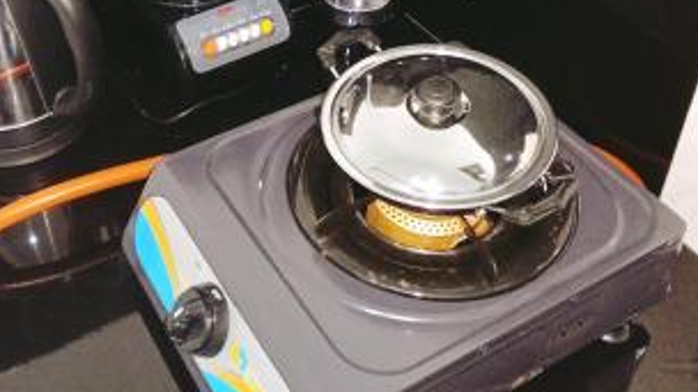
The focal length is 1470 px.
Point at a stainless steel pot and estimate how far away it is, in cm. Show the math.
Pixel: (441, 129)
Opposite edges: (322, 108), (556, 147)
Span in the image = √((556 - 322)² + (147 - 108)²) = 237 px
True span ≈ 16.1 cm
Distance from the camera = focal length · true span / span in the image = 1470 · 16.1 / 237 = 99.9 cm
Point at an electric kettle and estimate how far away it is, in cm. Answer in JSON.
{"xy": [3, 40], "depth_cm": 116.0}
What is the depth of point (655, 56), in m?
1.104
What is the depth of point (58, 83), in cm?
120.8
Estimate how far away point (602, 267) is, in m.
0.995
